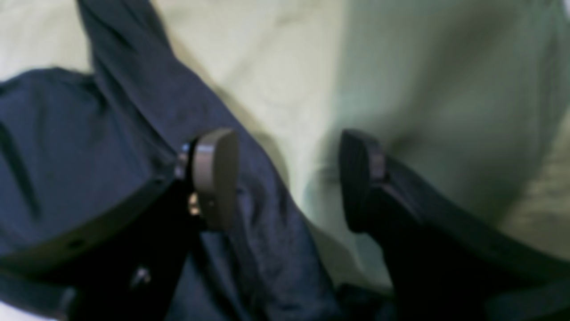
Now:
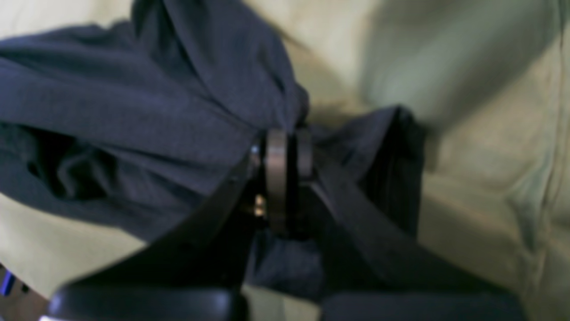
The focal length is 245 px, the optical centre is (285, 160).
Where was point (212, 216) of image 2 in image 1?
on the gripper
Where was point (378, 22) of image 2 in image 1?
[323, 190]
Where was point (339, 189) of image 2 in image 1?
on the gripper
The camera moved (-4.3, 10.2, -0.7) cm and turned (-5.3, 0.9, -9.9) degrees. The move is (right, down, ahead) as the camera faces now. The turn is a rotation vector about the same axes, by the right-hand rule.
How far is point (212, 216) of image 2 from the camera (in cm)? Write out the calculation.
Same point in image 1: it moves with the camera, so can't triangulate
Depth by eye ≈ 6.9 cm
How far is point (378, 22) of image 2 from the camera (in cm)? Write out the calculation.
Same point in image 1: (323, 190)
Lens distortion: small
With the camera's turn undone = (323, 190) rotated by (5.3, -0.9, 9.9) degrees = (315, 173)
Shift in y = 173 − 22 = 151 px
Pixels from centre = 173 − 160 = 13 px
Depth = (focal length × move down − pixels from centre × move ahead) ÷ shift = (245 × 10.2 − 13 × (-0.7)) ÷ 151 = (2499 − (-9.1)) ÷ 151 = 2508.1 ÷ 151 = 16.6 cm
